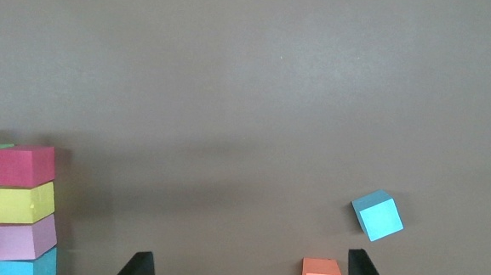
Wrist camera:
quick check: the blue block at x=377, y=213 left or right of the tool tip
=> right
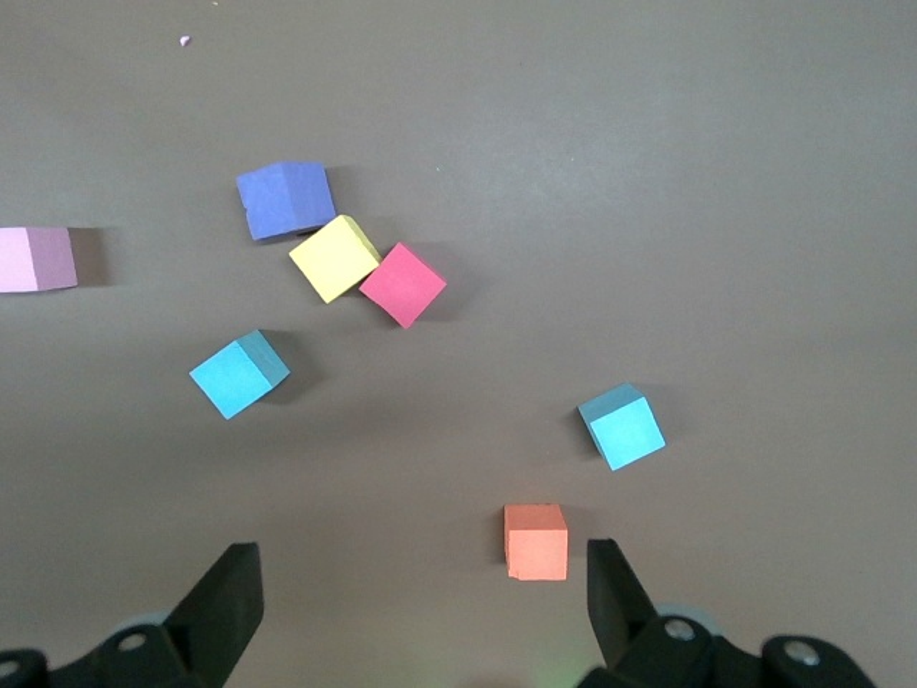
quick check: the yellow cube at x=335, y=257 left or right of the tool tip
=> left
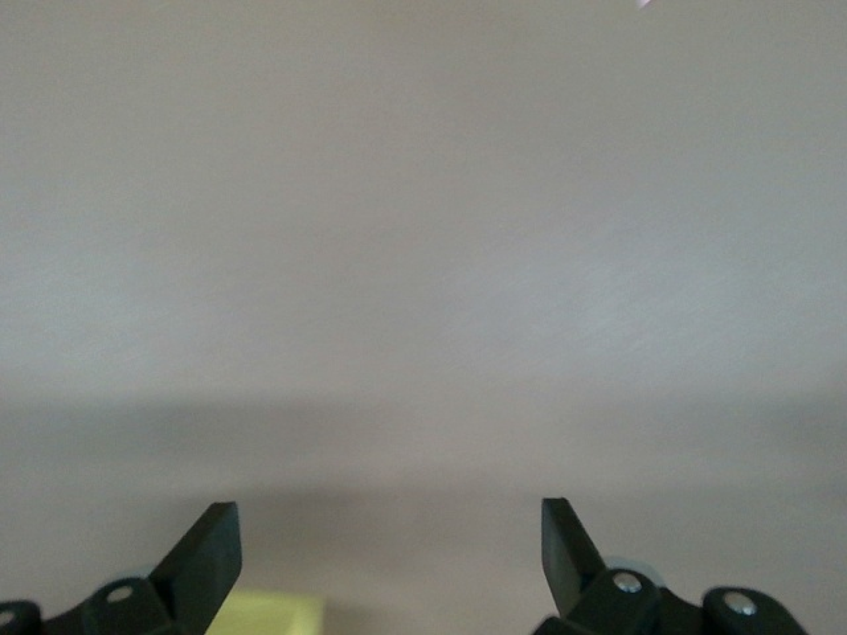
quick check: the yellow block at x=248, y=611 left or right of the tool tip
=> left
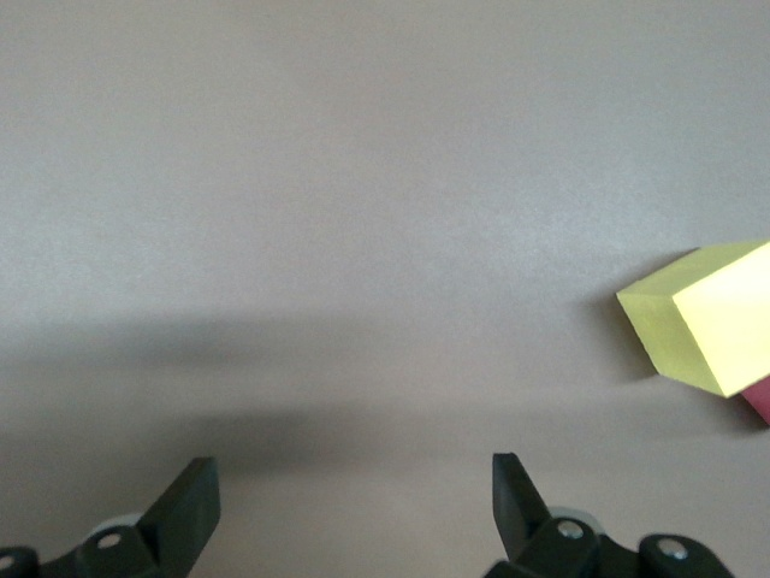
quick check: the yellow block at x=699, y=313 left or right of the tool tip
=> right
